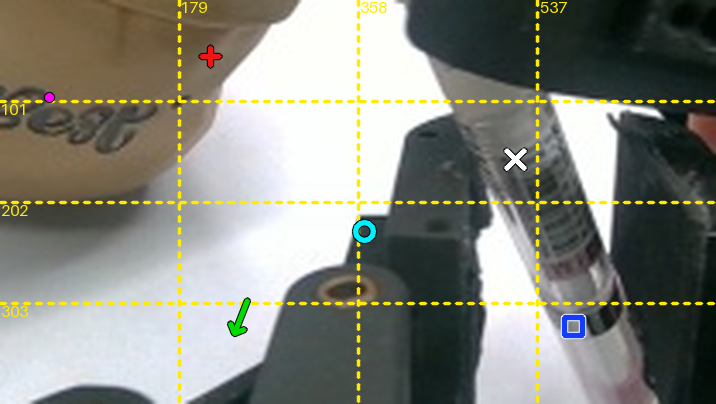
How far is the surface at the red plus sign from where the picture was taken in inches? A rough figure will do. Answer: about 5 inches
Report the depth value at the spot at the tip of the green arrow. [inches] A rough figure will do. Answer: about 7 inches
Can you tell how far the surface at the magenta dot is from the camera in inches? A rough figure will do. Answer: about 5 inches
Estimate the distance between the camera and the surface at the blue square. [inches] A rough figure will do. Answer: about 4 inches
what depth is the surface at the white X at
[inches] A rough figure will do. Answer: about 3 inches
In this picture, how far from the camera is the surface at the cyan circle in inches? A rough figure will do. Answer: about 3 inches
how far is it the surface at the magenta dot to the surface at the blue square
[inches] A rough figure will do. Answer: about 4 inches
